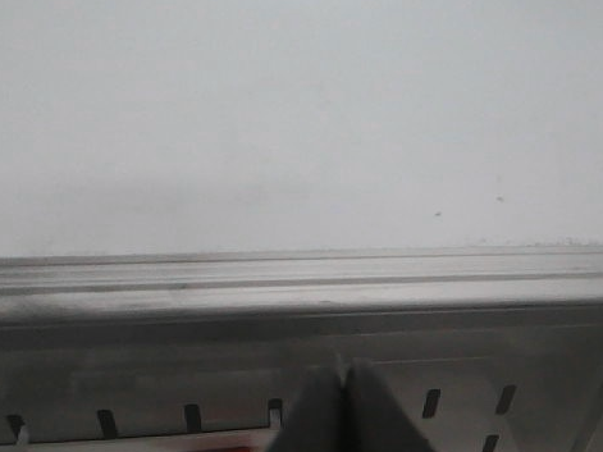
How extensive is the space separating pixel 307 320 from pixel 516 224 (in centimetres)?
7.4

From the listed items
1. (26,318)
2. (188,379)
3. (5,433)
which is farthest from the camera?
(5,433)

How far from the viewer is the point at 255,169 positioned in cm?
19.8

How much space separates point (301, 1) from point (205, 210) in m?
0.074

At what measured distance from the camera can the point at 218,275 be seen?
19.4cm

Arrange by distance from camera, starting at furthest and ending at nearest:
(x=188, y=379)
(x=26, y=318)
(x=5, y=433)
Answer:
(x=5, y=433) > (x=188, y=379) > (x=26, y=318)

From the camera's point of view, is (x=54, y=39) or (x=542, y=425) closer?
(x=54, y=39)

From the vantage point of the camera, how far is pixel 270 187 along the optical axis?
0.649 ft

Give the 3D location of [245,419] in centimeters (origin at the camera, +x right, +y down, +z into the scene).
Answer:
(-2.8, 9.6, 31.3)

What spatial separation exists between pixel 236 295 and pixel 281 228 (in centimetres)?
2.5

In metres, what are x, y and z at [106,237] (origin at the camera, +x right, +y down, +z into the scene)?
(-0.059, 0.004, 0.195)

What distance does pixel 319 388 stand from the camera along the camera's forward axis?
10.1 centimetres

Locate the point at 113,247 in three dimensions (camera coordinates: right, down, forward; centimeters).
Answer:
(-5.7, 0.7, 19.5)

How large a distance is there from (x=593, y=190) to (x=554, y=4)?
6.4 cm

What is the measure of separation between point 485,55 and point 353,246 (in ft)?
0.254

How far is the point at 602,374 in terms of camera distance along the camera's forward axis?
28.8cm

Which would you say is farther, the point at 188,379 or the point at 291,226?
the point at 188,379

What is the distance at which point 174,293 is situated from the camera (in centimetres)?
19.3

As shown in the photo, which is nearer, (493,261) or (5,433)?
(493,261)

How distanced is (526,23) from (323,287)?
0.365ft

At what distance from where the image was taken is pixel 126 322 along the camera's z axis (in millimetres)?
193

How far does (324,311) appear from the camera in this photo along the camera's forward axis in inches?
7.63

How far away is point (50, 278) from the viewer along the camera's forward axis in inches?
7.56
